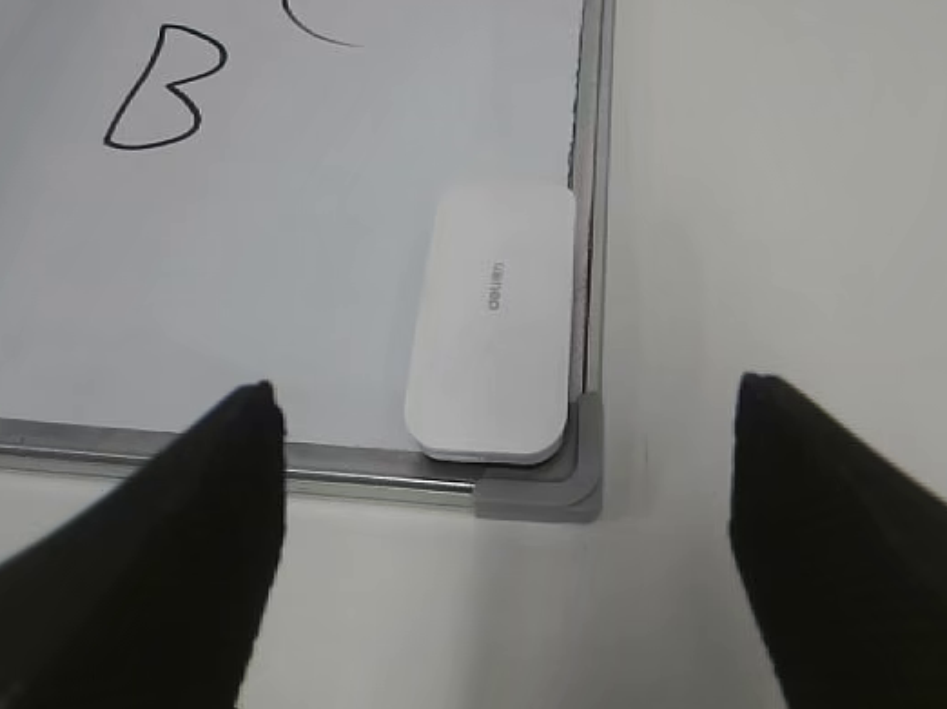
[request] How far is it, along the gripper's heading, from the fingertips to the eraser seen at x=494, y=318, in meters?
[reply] 0.217 m
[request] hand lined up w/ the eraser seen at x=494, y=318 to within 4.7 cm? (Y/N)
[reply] N
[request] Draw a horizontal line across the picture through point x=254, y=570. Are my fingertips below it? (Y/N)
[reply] N
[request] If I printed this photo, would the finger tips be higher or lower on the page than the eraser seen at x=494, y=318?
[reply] lower
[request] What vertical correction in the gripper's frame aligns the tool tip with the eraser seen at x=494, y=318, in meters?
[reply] 0.099 m down
